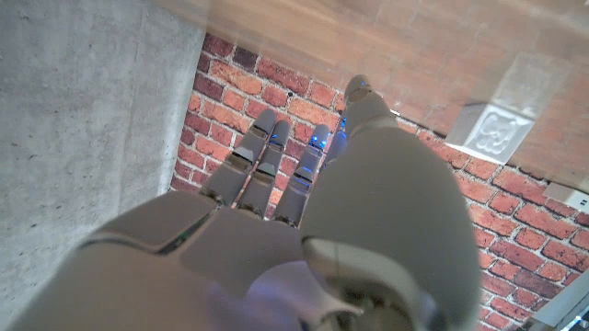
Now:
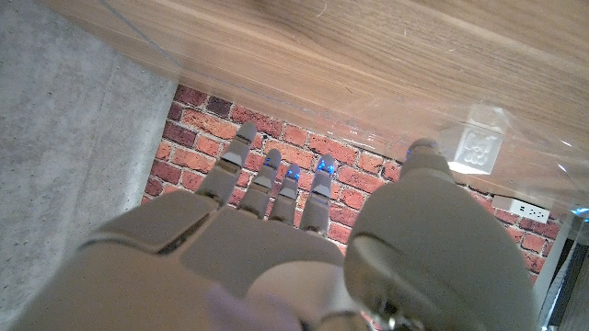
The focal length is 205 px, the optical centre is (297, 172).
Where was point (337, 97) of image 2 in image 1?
[358, 62]
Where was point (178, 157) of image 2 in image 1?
[207, 110]
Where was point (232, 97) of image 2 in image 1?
[258, 50]
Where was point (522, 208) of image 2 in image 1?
[583, 202]
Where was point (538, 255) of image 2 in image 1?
[587, 253]
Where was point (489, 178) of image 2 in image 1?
[544, 165]
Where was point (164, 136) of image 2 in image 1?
[194, 88]
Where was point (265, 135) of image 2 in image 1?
[290, 92]
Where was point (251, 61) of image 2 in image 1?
[263, 17]
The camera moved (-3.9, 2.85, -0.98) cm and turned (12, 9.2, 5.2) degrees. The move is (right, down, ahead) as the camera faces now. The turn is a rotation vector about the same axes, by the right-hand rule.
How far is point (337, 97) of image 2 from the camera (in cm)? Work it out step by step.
Match in image 1: (358, 62)
Lens distortion: small, but non-square pixels can throw off triangulation
Depth ≈ 34.4 cm
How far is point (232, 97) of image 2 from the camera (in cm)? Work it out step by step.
Match in image 1: (258, 50)
Lens distortion: small, but non-square pixels can throw off triangulation
Depth ≈ 65.4 cm
